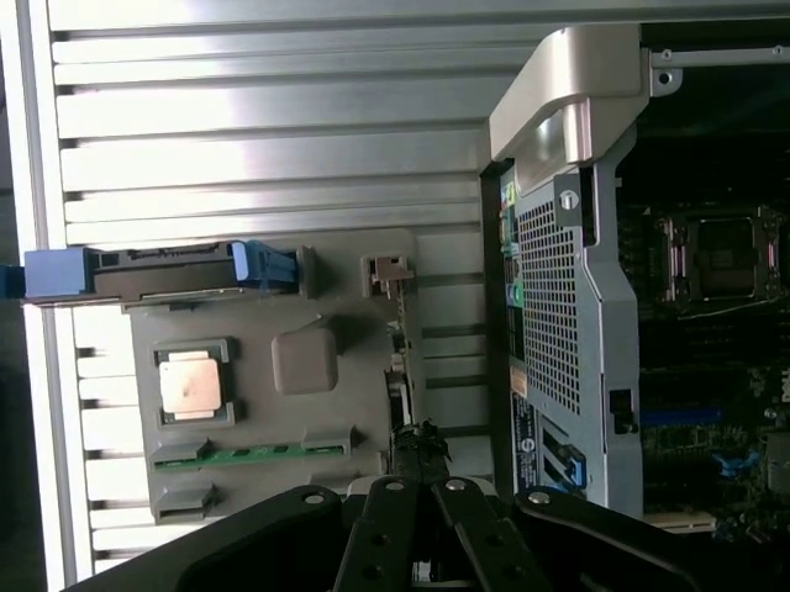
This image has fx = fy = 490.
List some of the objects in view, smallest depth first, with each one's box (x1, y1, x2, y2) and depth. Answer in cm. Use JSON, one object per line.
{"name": "gray plastic block", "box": [272, 318, 338, 395], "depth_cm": 23.0}
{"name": "metal computer case", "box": [479, 26, 651, 516], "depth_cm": 24.9}
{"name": "gray plastic block", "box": [296, 245, 320, 300], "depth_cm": 34.2}
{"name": "gray plastic block", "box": [153, 485, 216, 523], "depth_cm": 34.4}
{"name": "gray plastic block", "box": [148, 438, 209, 464], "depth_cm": 34.6}
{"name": "green RAM stick", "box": [154, 444, 343, 471], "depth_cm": 35.2}
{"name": "black computer motherboard", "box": [618, 134, 790, 541], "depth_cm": 35.8}
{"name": "gray plastic block", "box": [307, 472, 359, 496], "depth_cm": 36.6}

